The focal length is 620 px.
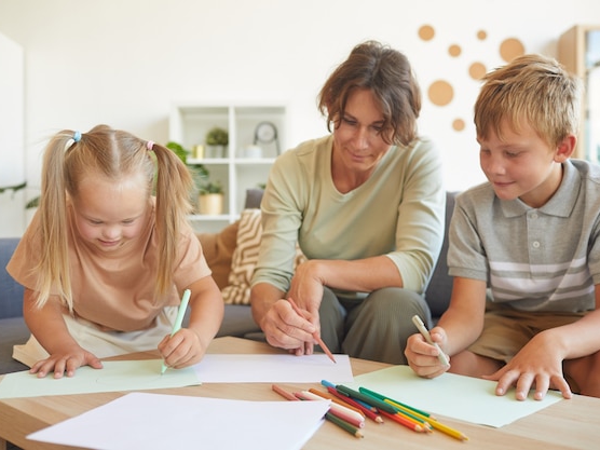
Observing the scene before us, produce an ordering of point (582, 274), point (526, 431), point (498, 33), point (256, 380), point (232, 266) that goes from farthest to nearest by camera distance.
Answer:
point (498, 33) → point (232, 266) → point (582, 274) → point (256, 380) → point (526, 431)

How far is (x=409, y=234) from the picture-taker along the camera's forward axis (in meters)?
1.39

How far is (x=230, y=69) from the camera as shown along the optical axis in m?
4.18

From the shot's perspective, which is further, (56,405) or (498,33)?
(498,33)

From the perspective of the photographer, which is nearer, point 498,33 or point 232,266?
point 232,266

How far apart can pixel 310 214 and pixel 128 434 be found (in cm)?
92

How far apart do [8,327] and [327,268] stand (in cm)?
94

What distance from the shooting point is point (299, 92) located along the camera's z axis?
13.7 feet

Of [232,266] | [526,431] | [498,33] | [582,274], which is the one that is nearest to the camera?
[526,431]

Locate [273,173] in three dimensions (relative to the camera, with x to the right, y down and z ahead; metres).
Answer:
(-0.07, -0.13, 1.57)

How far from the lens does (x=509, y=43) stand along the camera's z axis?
416cm

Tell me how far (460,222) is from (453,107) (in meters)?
3.06

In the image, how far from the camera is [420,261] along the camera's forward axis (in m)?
1.37

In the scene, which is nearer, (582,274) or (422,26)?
(582,274)

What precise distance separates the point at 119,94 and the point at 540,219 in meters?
3.52

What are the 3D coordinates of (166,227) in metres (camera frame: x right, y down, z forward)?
(-0.27, 0.00, 1.28)

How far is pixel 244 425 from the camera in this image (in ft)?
2.33

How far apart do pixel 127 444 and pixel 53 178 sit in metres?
0.69

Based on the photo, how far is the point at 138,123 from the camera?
13.7ft

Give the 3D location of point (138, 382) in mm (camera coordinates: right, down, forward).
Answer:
(-244, 238, 943)

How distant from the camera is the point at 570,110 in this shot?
1.17 m

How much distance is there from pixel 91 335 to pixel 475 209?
878mm

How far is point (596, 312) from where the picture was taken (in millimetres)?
1056
